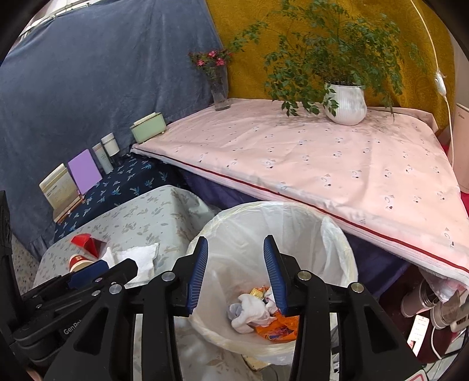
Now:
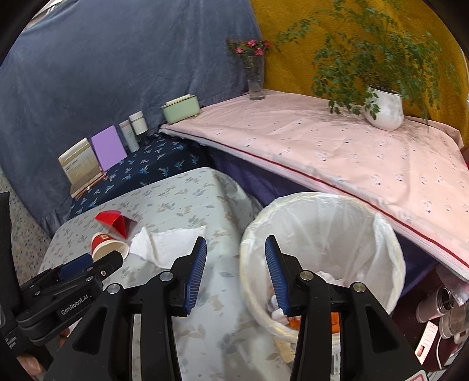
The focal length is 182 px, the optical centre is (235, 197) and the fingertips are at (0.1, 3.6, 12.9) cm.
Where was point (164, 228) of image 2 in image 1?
[126, 247]
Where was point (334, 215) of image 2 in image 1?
[283, 222]
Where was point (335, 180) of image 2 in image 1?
[279, 187]
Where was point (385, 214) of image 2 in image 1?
[335, 217]
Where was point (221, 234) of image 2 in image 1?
[171, 250]
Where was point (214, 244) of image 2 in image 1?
[164, 259]
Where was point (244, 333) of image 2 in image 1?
[185, 339]
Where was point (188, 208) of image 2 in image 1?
[146, 227]
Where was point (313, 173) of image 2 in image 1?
[257, 182]
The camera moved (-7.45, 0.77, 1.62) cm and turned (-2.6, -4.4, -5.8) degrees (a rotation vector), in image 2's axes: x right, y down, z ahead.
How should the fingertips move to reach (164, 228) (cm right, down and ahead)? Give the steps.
In image 1: (126, 247)
Lens distortion: too large to triangulate
Estimated depth ~ 32.8 cm
Right of the camera ~ -13.7 cm
Down from the camera ~ 5.9 cm
Offset = (right, down, depth) - fingertips = (-13.7, 5.9, 32.8) - (0.1, 3.6, 12.9) = (-13.8, 2.3, 19.9) cm
Between the fingers? no
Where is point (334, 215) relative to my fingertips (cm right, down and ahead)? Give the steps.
In image 1: (283, 222)
Lens distortion: too large to triangulate
Estimated depth ~ 30.0 cm
Right of the camera ~ 18.1 cm
Down from the camera ~ 3.4 cm
Offset = (right, down, depth) - fingertips = (18.1, 3.4, 30.0) - (0.1, 3.6, 12.9) = (18.0, -0.2, 17.1) cm
Between the fingers? no
